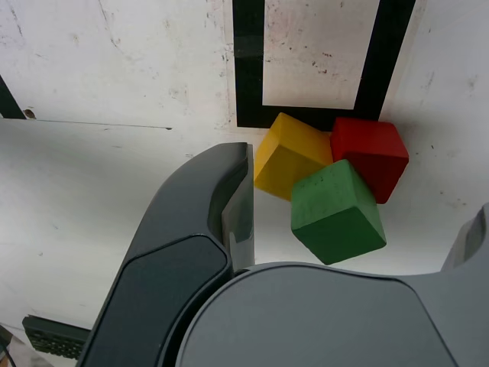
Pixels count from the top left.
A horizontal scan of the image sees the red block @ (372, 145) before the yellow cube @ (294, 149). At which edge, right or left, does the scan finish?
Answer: left
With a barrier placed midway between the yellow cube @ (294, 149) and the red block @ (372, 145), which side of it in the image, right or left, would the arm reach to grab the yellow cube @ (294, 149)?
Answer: left
